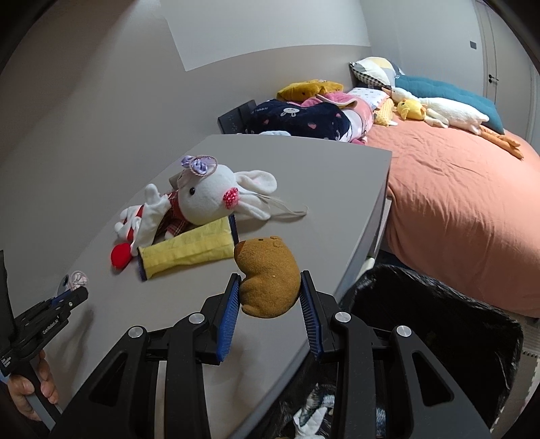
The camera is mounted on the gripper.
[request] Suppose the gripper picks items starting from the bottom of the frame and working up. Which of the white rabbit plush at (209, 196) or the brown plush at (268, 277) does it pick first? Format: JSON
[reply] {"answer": "the brown plush"}
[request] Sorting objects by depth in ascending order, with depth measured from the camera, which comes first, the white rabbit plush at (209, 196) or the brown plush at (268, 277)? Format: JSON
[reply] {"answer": "the brown plush"}
